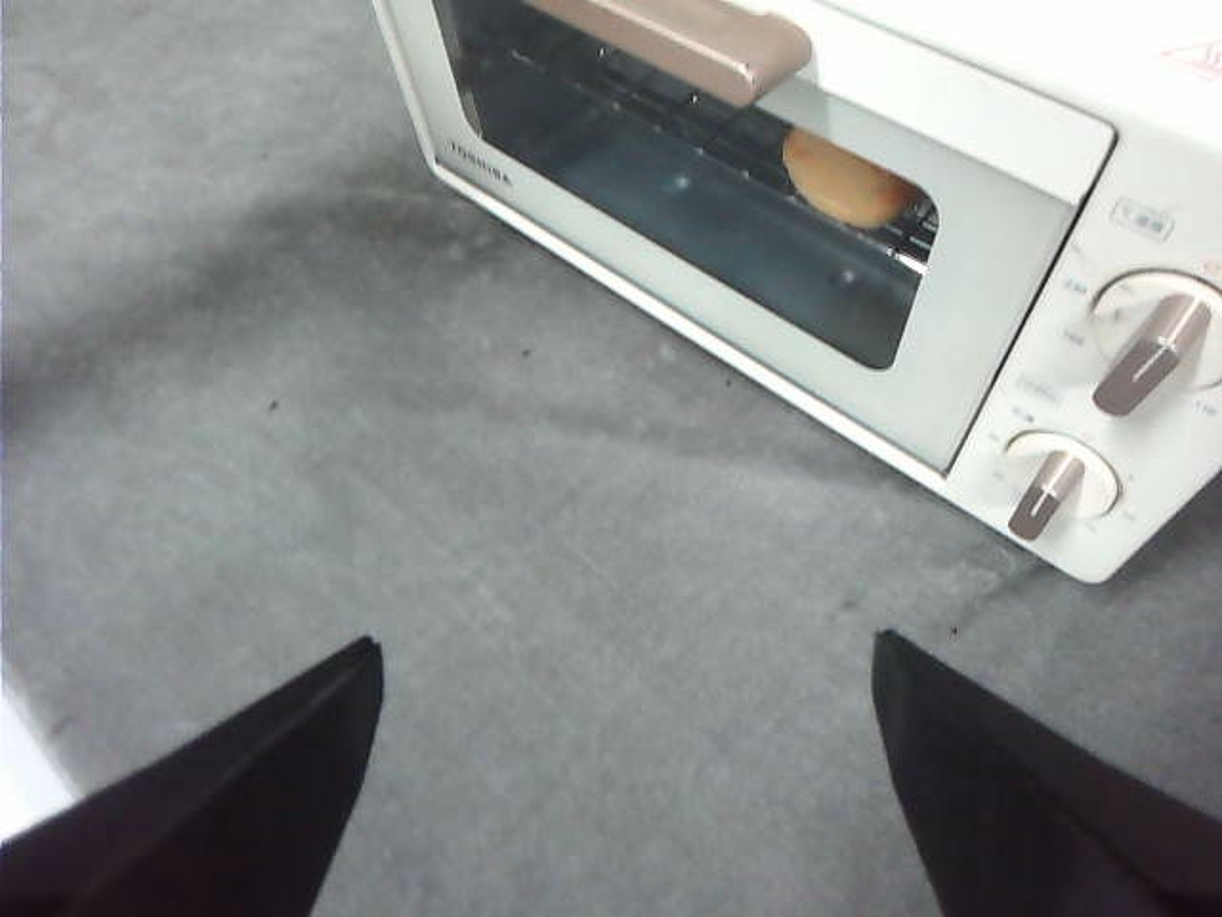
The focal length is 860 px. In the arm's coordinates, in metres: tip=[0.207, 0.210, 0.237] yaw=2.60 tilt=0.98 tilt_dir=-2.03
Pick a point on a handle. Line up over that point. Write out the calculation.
Handle: pixel (722, 48)
Where the gripper would land: (697, 897)
Offset right in the picture ≈ 0.022 m
Offset up in the picture ≈ 0.171 m
Picture right, in the arm's axes = (cos(yaw), sin(yaw)) = (cos(2.60), sin(2.60)) = (-0.857, 0.516)
Picture up, in the arm's axes = (-sin(yaw), cos(yaw)) = (-0.516, -0.857)
Move = offset right · picture right + offset up · picture up = 0.022 · (-0.857, 0.516) + 0.171 · (-0.516, -0.857) = (-0.107, -0.135) m
Target = tip + move = (0.207, 0.210) + (-0.107, -0.135) = (0.100, 0.075) m
Distance to move = √((-0.107)² + (-0.135)²) = 0.172 m
Lined up before the move (within 0.02 m)? 0.172 ≥ 0.02, so no
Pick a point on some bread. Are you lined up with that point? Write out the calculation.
Bread: pixel (884, 195)
Where the gripper would land: (697, 897)
Offset right in the picture ≈ 0.076 m
Offset up in the picture ≈ 0.192 m
Picture right, in the arm's axes = (cos(yaw), sin(yaw)) = (cos(2.60), sin(2.60)) = (-0.857, 0.516)
Picture up, in the arm's axes = (-sin(yaw), cos(yaw)) = (-0.516, -0.857)
Move = offset right · picture right + offset up · picture up = 0.076 · (-0.857, 0.516) + 0.192 · (-0.516, -0.857) = (-0.164, -0.125) m
Target = tip + move = (0.207, 0.210) + (-0.164, -0.125) = (0.043, 0.085) m
Distance to move = √((-0.164)² + (-0.125)²) = 0.206 m
Lined up (within 0.02 m)? 0.206 ≥ 0.02, so no
